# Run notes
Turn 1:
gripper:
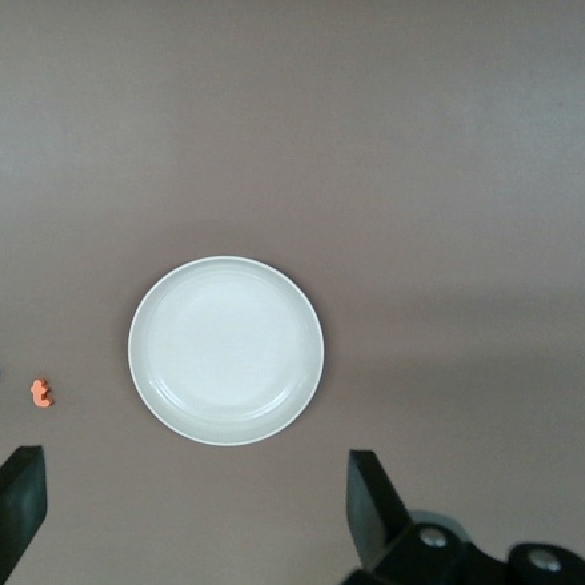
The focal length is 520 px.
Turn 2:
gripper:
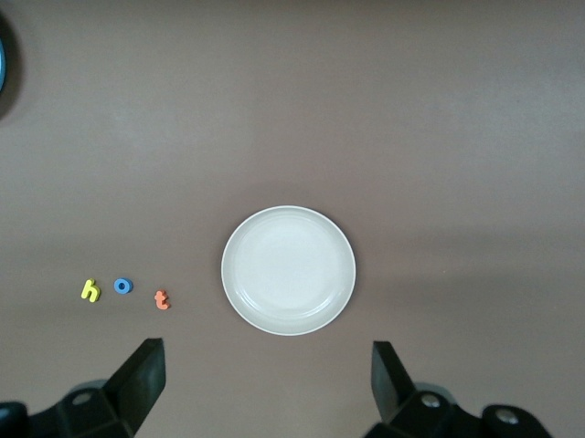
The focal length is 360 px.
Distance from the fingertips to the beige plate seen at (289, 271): 0.379 m.
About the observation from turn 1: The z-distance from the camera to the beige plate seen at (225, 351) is 0.541 m.
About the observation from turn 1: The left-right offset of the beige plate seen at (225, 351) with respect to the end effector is 0.005 m right.
